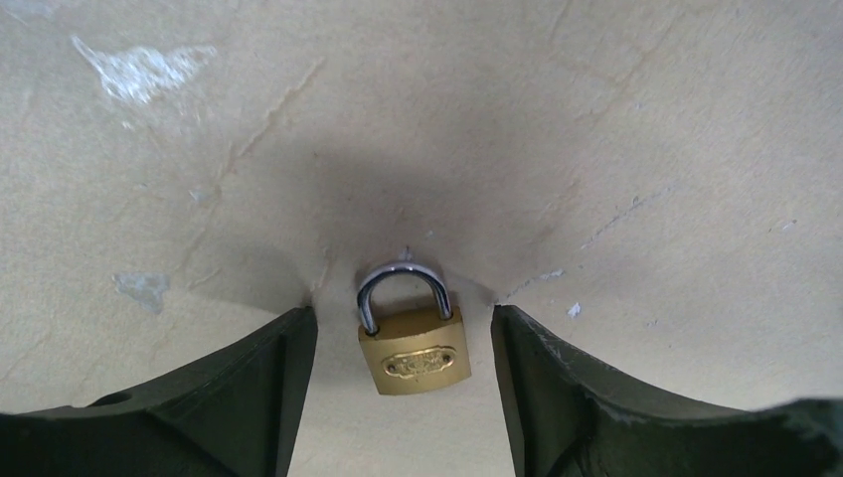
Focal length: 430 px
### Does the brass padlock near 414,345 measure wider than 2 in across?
No

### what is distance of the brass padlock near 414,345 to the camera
I'd say 6 in.

